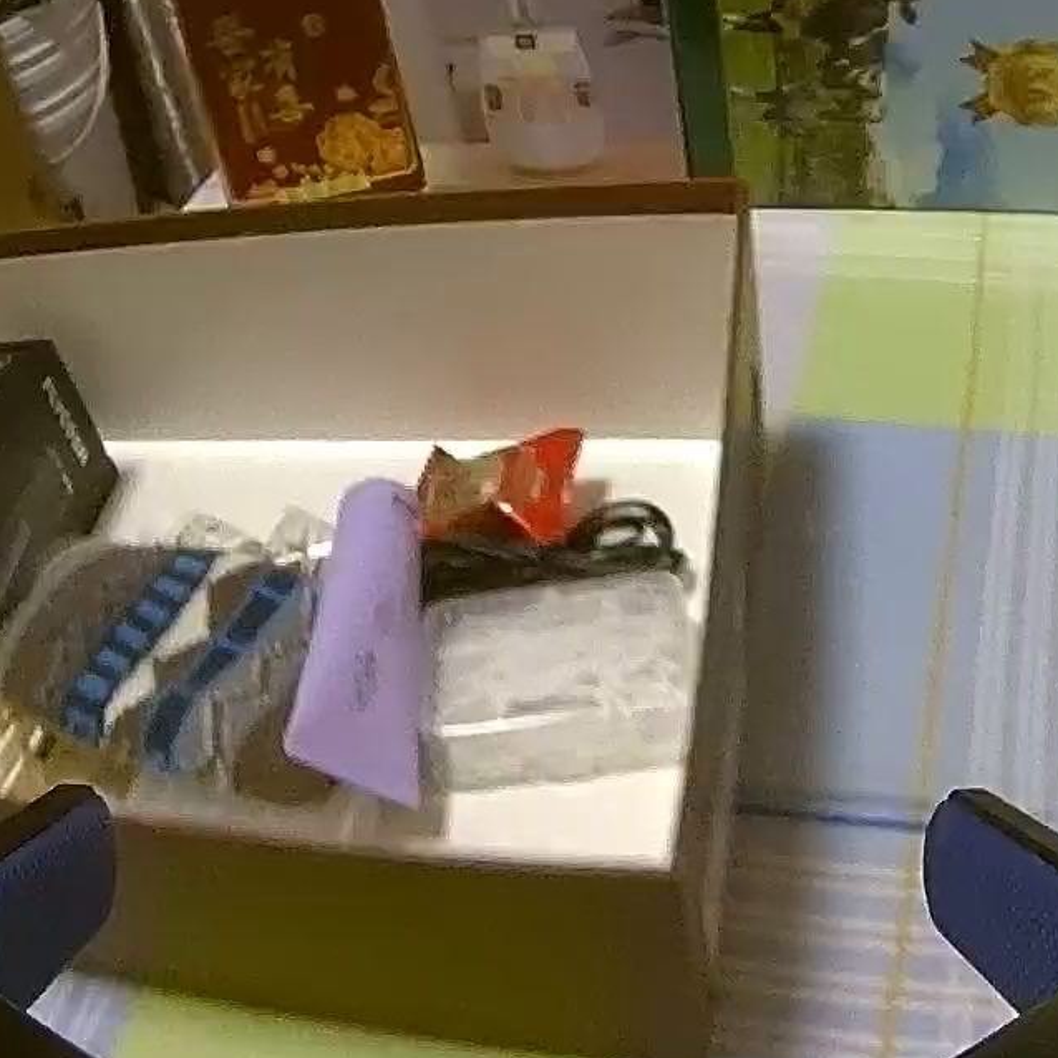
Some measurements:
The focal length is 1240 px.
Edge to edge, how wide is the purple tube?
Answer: 3.4 cm
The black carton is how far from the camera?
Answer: 43.6 cm
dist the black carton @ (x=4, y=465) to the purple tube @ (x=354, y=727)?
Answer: 18.6 cm
